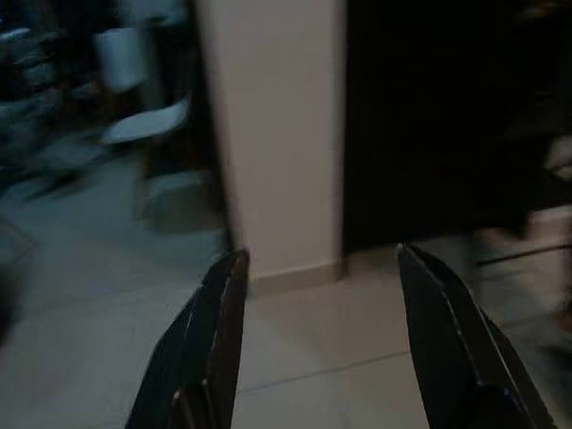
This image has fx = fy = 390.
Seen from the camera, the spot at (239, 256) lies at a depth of 11 centimetres.
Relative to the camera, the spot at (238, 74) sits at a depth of 92 centimetres.
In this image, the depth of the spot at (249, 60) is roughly 91 centimetres.
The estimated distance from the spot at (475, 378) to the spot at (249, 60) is 94 centimetres.
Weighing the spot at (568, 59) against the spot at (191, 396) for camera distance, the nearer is the spot at (191, 396).
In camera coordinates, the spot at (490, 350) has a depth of 7 centimetres.
